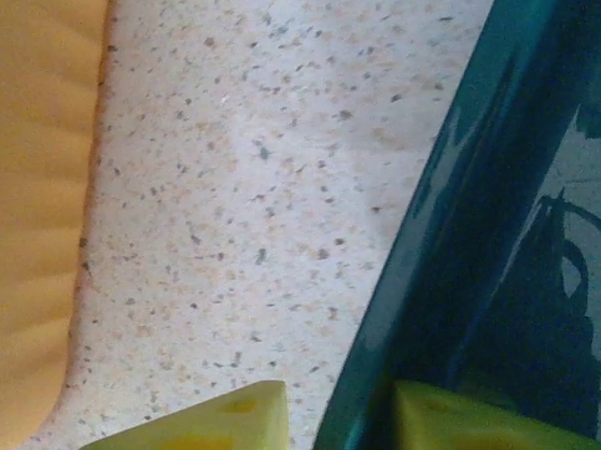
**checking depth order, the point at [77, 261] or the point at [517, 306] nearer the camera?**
the point at [517, 306]

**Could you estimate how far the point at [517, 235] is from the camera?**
11.9 cm

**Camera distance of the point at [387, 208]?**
13.9 cm

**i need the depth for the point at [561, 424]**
11.6 cm

